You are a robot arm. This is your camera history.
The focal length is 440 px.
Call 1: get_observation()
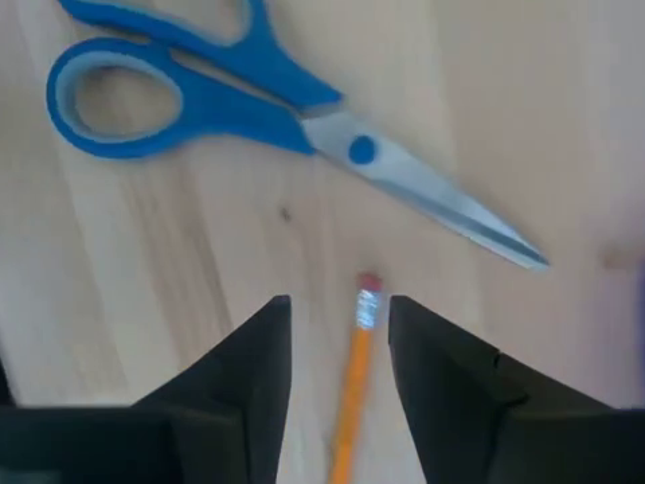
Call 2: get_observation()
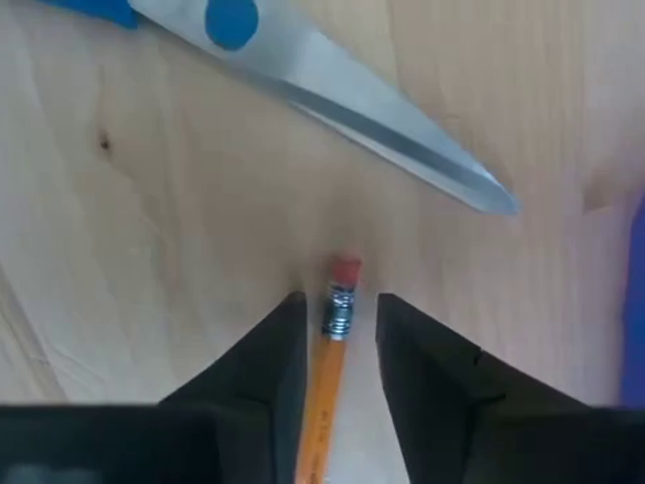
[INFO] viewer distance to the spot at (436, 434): 3 inches.
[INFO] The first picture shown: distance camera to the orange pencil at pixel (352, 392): 7 inches.
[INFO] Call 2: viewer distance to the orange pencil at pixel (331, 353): 4 inches.
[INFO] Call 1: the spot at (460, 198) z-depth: 6 inches.
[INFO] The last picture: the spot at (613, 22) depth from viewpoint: 4 inches.
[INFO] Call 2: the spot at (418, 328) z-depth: 3 inches.
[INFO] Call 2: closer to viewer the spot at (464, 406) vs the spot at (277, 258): The spot at (464, 406).
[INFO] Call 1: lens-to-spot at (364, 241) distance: 6 inches.
